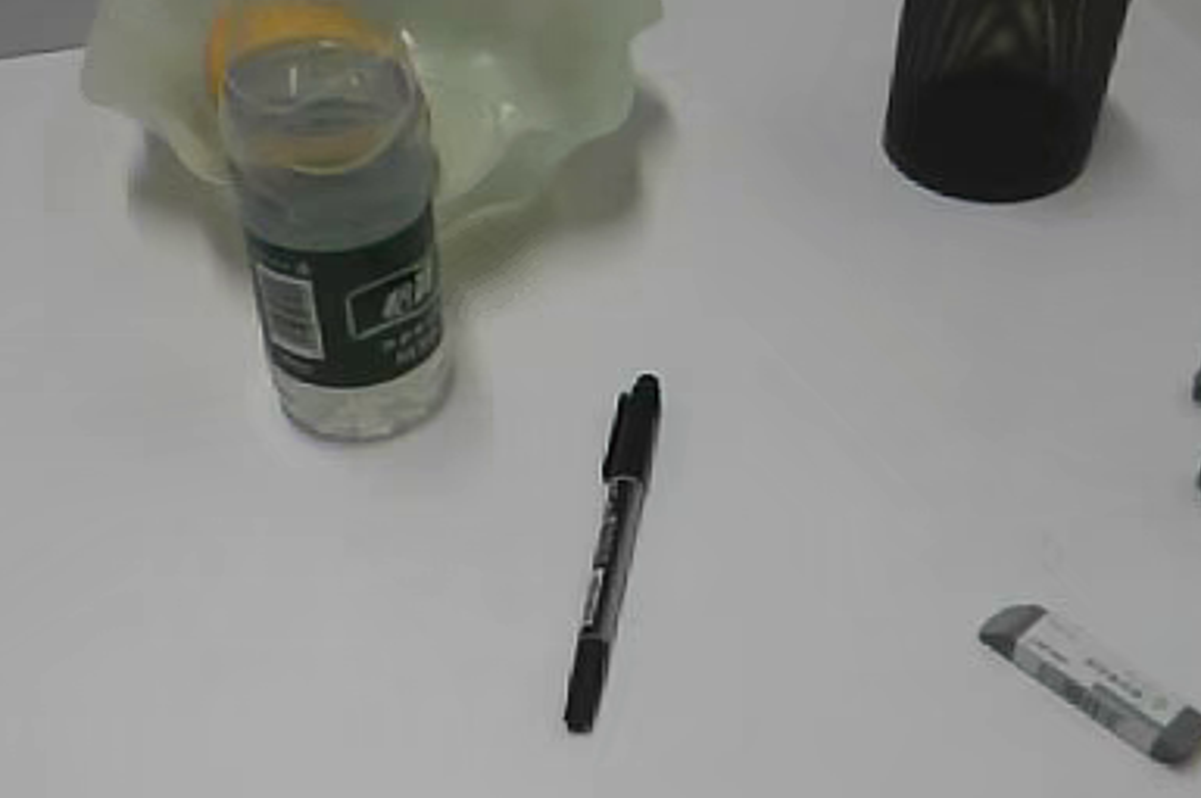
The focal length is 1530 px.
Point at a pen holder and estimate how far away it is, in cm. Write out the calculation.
Position in the image: (1006, 63)
Opposite edges: (900, 36), (1113, 68)
Apparent span = sqrt((1113 - 900)**2 + (68 - 36)**2) = 215 px
Actual span ~ 7.4 cm
Distance from the camera = focal length * actual span / apparent span = 1530 * 7.4 / 215 = 52.7 cm
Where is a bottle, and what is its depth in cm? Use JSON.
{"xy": [338, 229], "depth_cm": 43.8}
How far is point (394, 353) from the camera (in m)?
0.476
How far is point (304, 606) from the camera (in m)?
0.456
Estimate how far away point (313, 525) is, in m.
0.478
